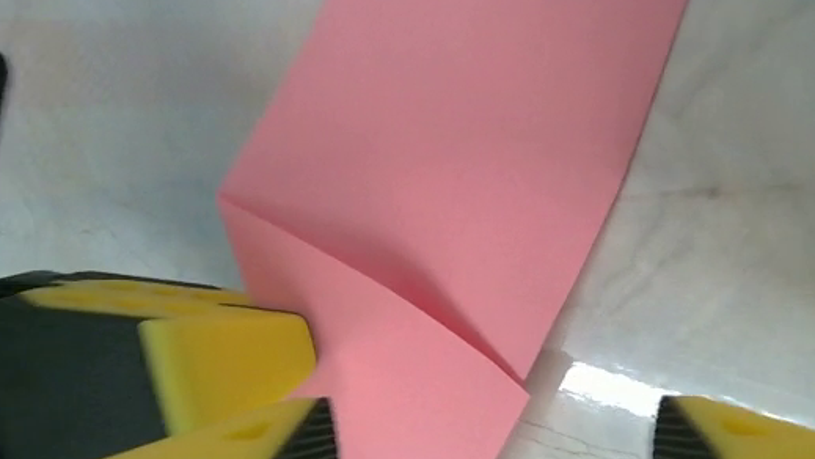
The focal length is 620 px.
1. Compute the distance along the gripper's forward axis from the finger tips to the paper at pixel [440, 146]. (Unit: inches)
3.1 inches
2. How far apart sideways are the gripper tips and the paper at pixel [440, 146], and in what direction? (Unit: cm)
left by 1.3 centimeters
